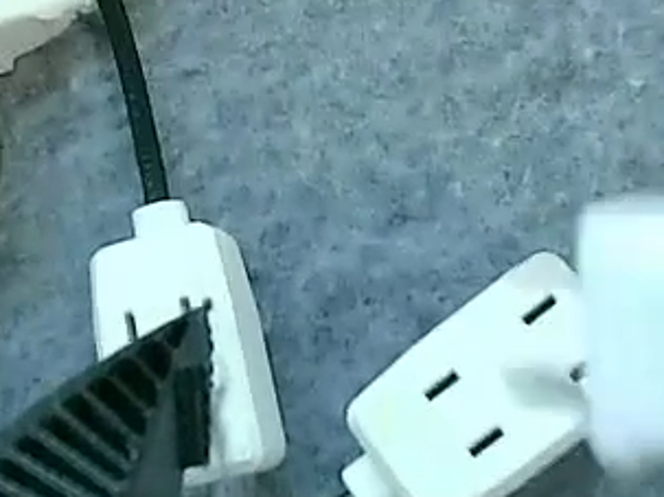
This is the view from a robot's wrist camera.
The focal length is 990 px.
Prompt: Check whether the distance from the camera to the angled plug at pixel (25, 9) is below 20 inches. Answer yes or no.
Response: yes

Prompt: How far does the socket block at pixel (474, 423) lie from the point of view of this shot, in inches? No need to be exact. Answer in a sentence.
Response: Seen from the camera, the socket block at pixel (474, 423) lies at a depth of 7 inches.

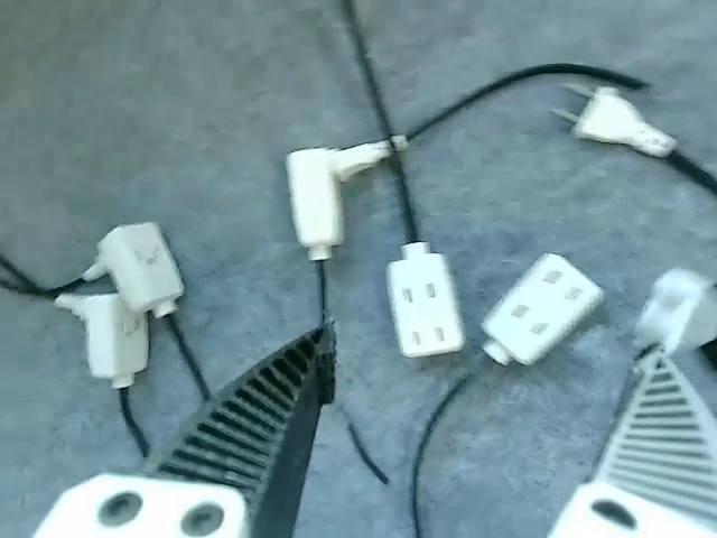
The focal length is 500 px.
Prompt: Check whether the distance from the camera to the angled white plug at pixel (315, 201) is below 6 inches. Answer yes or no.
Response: no

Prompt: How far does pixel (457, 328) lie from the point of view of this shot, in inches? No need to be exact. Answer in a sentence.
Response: Seen from the camera, pixel (457, 328) lies at a depth of 10 inches.

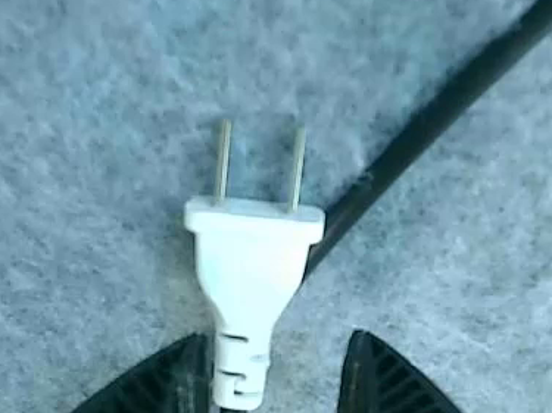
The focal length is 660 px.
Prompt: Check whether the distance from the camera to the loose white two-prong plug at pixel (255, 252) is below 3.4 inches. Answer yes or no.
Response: no

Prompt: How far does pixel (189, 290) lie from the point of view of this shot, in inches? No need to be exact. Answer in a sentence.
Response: Seen from the camera, pixel (189, 290) lies at a depth of 5 inches.

